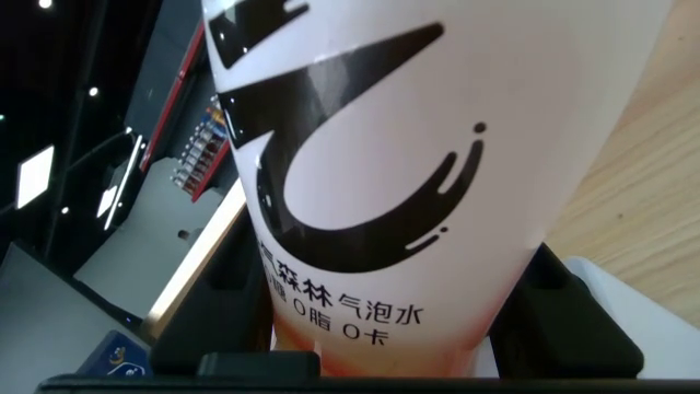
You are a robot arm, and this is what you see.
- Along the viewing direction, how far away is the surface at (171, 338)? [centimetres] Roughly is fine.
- roughly 7 centimetres
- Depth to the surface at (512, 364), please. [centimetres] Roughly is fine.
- roughly 8 centimetres
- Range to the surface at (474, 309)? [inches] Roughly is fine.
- roughly 3 inches
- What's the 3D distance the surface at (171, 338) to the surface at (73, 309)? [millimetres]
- roughly 616 millimetres
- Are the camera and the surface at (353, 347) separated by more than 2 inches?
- yes
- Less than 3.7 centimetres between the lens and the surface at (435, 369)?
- no
